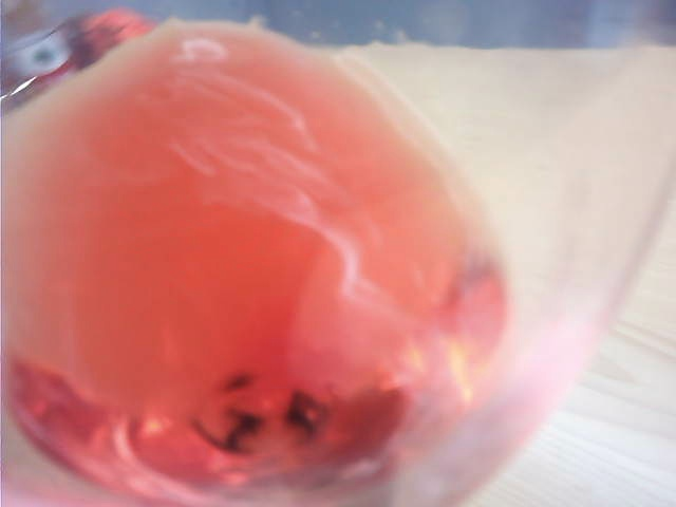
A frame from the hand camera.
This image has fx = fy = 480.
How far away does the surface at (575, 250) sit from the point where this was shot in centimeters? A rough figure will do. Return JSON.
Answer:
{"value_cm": 32}
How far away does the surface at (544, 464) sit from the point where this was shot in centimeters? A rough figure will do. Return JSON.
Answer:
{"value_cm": 23}
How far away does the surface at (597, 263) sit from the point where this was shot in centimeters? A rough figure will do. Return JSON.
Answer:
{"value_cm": 31}
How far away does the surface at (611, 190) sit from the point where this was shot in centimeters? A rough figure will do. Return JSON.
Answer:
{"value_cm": 37}
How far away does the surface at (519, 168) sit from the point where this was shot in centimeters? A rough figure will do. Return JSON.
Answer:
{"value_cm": 41}
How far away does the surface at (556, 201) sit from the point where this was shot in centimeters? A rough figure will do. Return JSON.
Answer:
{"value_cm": 36}
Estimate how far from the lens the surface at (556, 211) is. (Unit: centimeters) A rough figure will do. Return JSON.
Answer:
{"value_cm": 35}
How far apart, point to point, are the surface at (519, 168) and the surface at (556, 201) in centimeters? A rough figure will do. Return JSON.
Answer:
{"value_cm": 6}
